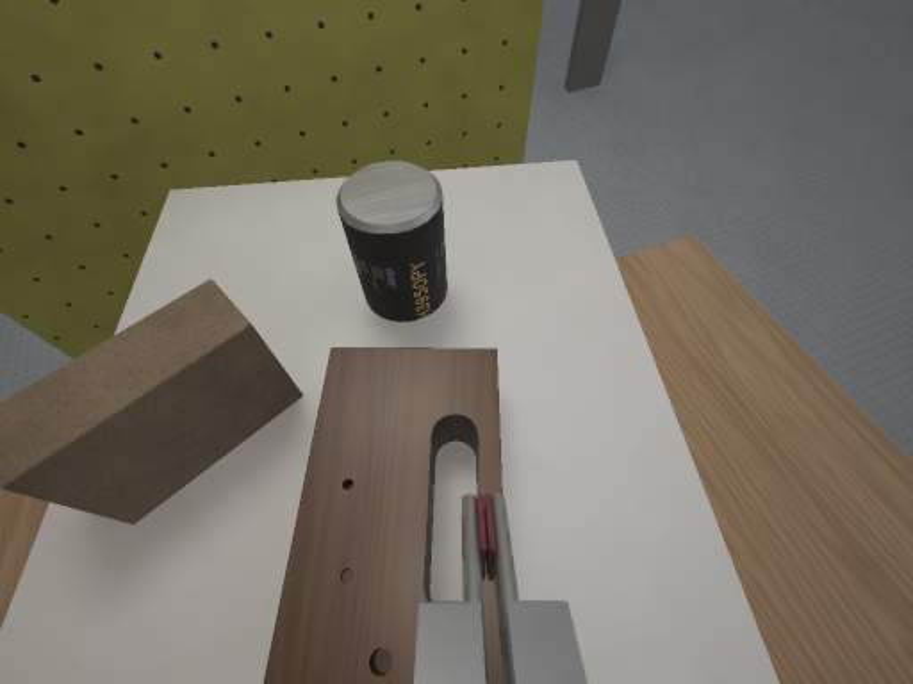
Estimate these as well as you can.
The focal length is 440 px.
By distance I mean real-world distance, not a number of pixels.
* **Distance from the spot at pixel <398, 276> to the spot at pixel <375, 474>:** 142 millimetres
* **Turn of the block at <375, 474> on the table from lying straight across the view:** 89°
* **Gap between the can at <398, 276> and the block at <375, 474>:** 53 millimetres
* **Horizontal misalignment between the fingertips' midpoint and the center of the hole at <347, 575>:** 69 millimetres
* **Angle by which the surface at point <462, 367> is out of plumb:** 90°
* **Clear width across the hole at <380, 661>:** 11 millimetres
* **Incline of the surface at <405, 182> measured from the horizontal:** 0°
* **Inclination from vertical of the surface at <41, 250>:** 0°
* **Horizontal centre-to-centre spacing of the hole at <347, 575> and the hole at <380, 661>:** 42 millimetres
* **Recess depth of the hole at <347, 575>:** 4 millimetres
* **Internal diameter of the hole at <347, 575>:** 7 millimetres
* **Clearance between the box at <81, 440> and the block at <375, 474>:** 31 millimetres
